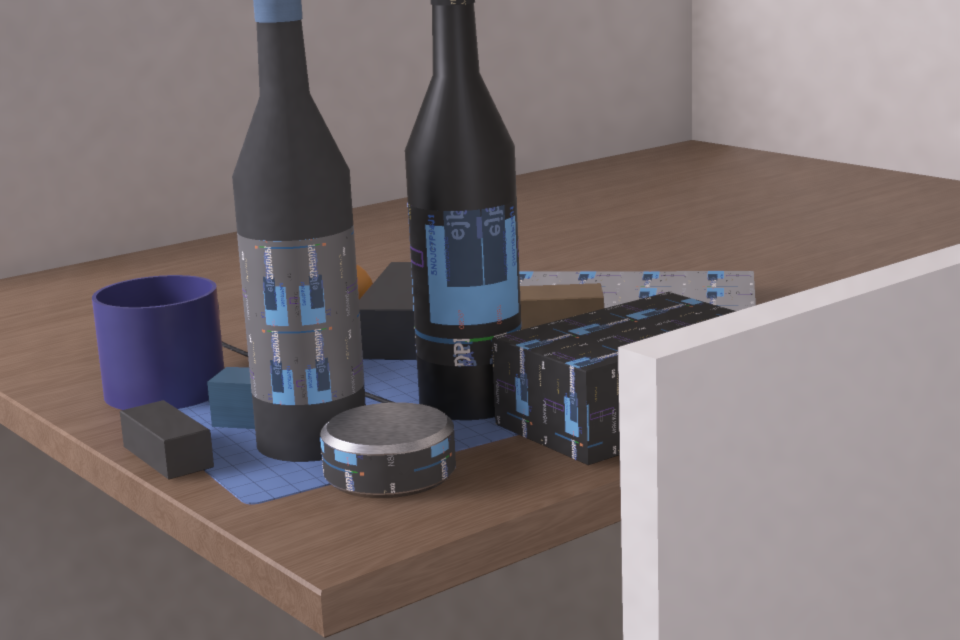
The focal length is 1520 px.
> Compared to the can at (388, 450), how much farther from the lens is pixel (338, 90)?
~78.1 cm.
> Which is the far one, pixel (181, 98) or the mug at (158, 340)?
Pixel (181, 98).
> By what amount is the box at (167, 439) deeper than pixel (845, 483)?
~33.2 cm.
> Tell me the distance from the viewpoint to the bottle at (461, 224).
~102.4 cm.
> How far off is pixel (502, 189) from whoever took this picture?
~103.0 cm.
